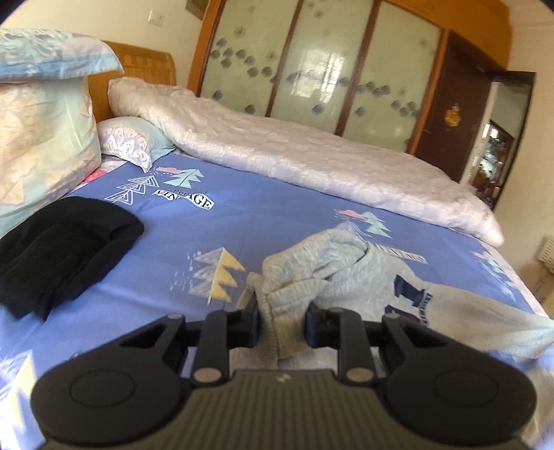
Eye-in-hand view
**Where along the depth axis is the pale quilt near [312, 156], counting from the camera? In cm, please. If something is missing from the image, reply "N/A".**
~100.9 centimeters

